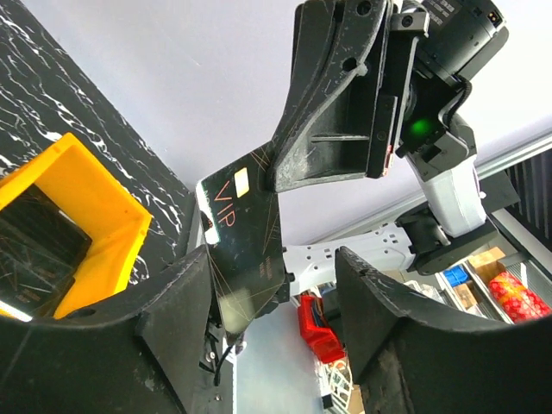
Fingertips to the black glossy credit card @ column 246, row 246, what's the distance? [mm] 13 mm.
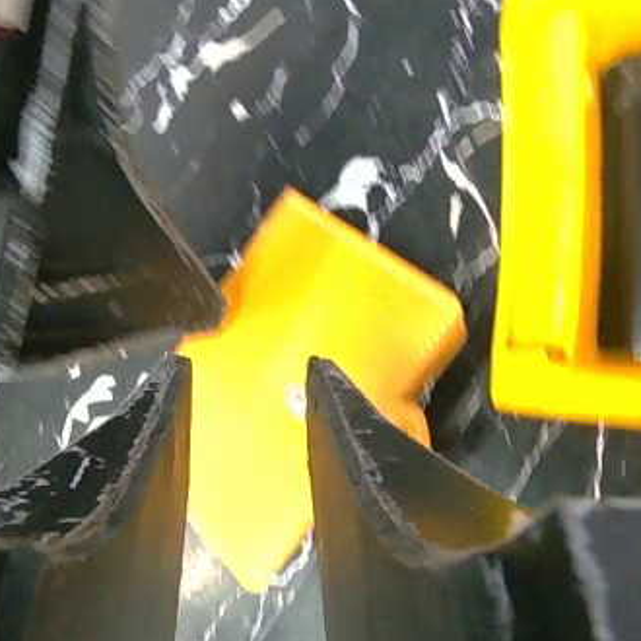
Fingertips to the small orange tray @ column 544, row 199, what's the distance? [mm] 97 mm.
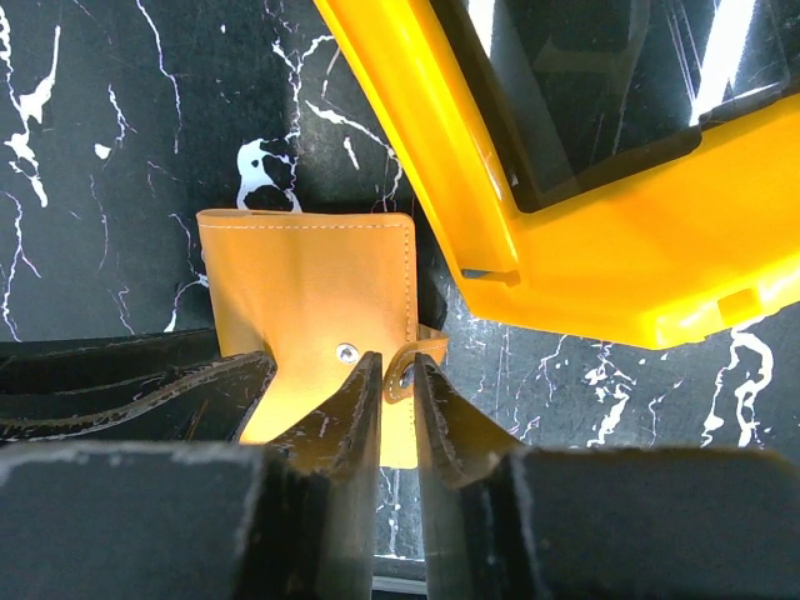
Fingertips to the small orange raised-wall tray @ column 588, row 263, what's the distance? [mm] 62 mm.
